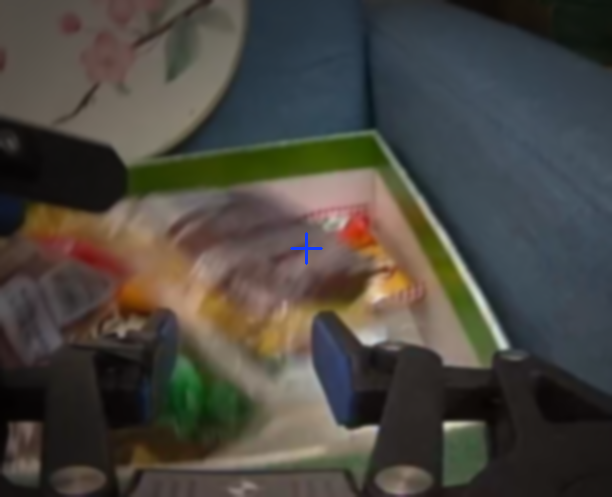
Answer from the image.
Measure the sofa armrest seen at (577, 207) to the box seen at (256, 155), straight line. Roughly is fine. About 20 cm.
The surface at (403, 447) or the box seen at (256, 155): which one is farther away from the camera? The box seen at (256, 155).
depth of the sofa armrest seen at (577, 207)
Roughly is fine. About 16 cm.
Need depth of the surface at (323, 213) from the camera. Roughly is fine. About 34 cm.
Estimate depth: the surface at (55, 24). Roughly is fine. About 29 cm.
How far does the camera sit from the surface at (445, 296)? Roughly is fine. About 23 cm.
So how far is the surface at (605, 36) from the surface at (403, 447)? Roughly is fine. About 39 cm.
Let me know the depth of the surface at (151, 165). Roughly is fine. About 31 cm.
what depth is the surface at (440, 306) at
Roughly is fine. About 24 cm.
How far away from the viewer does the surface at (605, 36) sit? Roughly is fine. About 35 cm.
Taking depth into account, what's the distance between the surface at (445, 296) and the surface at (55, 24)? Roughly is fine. About 26 cm.
